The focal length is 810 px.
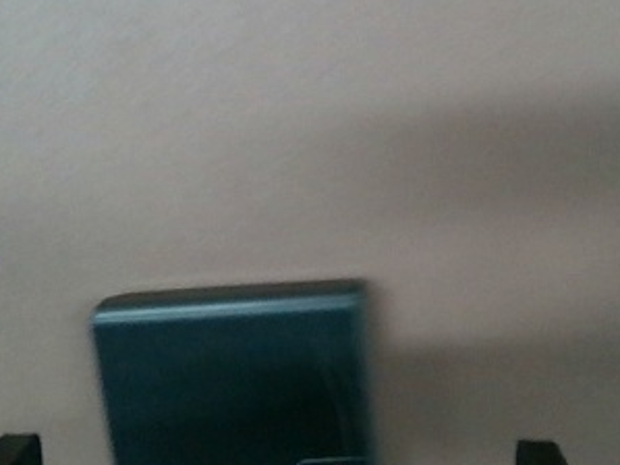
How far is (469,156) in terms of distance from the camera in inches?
8.17

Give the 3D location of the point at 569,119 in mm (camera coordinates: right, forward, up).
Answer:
(67, 202, 29)

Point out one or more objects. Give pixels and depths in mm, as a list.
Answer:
- phone (235, 424): 217 mm

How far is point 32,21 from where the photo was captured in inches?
8.37

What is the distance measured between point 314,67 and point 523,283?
8.0 cm

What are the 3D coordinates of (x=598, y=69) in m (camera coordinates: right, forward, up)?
(0.073, 0.198, 0.041)

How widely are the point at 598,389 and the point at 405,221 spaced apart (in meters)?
0.070

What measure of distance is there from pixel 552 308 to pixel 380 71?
0.078 m

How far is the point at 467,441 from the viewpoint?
8.93 inches

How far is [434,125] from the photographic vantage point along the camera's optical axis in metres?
0.207

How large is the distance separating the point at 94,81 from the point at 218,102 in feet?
0.112

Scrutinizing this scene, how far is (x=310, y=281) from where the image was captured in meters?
0.219

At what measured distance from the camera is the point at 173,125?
0.705 ft

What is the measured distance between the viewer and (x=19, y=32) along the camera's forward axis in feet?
0.701

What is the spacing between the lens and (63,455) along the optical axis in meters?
0.242
